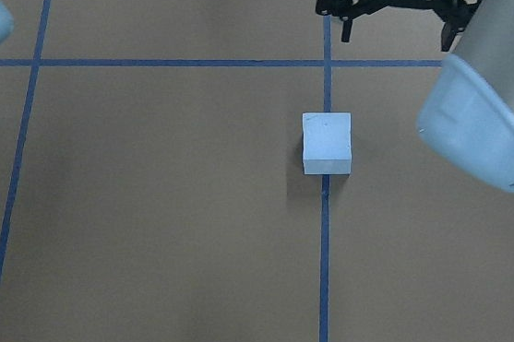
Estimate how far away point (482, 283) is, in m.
0.794
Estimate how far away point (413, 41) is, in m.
0.914
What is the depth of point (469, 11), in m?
0.551
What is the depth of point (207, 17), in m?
0.926
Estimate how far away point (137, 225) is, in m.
0.818
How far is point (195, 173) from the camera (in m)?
0.843
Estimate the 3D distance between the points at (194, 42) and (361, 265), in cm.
38.8
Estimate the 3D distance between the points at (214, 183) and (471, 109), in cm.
55.6
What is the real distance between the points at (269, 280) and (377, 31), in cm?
37.8
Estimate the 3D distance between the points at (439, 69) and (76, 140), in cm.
50.0
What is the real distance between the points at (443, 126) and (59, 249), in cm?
62.9
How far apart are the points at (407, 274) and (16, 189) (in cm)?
50.9
